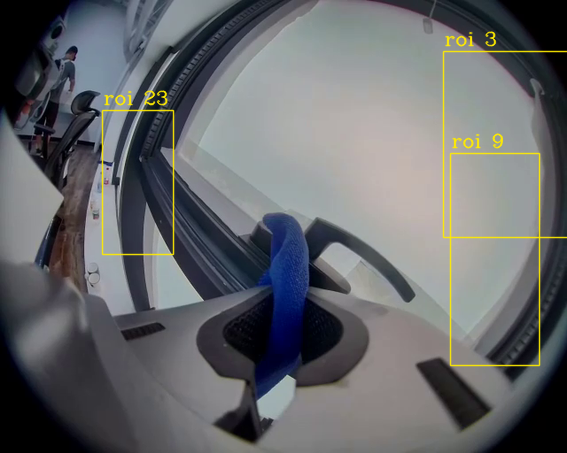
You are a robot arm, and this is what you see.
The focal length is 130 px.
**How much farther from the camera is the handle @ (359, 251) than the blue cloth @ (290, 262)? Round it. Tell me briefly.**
About 2 cm further away.

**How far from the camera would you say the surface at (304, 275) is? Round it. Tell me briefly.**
Close to 9 cm.

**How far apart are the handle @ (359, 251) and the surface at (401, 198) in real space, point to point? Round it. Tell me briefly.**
That's roughly 8 cm.

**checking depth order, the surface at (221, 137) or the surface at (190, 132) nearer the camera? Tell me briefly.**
The closer one is the surface at (221, 137).

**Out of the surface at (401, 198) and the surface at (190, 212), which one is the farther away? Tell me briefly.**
Probably the surface at (190, 212).

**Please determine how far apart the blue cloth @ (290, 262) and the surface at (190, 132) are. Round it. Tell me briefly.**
The distance is about 37 cm.

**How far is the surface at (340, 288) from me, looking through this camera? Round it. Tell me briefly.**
It's roughly 11 cm from the lens.

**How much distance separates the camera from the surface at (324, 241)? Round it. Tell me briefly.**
Looks like 12 cm.

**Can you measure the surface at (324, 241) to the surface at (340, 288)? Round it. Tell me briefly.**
approx 5 cm

